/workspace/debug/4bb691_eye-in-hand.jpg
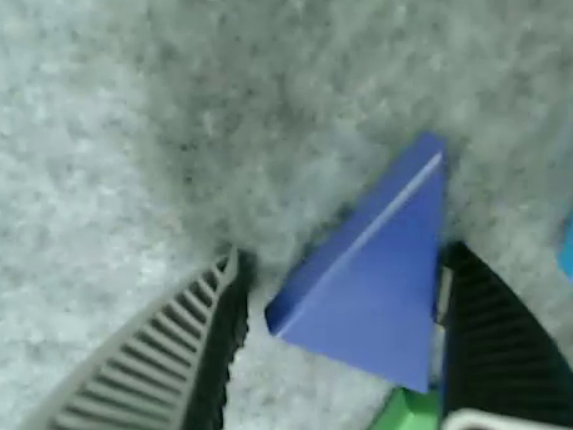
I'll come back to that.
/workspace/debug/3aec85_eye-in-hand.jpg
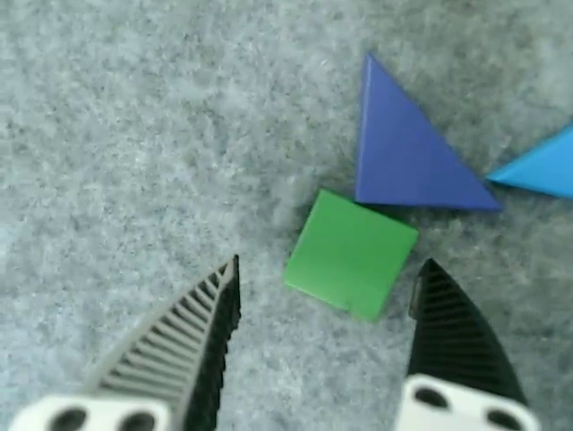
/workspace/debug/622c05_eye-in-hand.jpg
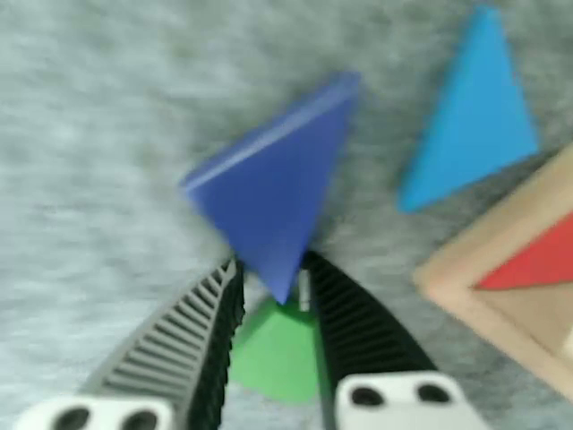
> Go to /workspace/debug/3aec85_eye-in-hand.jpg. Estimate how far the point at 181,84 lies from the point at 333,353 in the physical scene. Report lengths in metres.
0.112 meters
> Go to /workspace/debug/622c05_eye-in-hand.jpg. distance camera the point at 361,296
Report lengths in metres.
0.103 meters
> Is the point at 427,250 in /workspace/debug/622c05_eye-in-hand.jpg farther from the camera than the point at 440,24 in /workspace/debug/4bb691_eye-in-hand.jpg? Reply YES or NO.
YES
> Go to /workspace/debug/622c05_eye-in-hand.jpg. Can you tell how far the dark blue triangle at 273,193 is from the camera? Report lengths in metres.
0.100 meters
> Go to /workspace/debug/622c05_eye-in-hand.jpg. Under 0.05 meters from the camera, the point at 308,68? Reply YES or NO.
NO
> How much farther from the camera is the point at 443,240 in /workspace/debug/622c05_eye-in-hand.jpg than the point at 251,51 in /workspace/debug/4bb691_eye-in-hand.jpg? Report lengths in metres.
0.034 meters
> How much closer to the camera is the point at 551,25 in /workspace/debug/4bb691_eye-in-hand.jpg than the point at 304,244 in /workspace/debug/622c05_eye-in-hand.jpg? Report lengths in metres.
0.020 meters
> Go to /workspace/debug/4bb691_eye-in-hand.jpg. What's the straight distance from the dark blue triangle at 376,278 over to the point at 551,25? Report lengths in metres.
0.053 meters
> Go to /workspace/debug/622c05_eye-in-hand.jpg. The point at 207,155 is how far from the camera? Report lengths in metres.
0.104 meters
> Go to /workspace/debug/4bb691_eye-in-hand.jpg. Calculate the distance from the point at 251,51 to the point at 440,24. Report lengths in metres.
0.030 meters
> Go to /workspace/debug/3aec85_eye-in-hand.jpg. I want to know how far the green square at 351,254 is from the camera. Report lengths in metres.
0.136 meters
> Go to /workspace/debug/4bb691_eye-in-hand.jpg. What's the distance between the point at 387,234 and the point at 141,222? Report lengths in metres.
0.045 meters
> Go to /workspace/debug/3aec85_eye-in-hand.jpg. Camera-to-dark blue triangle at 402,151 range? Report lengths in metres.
0.132 meters
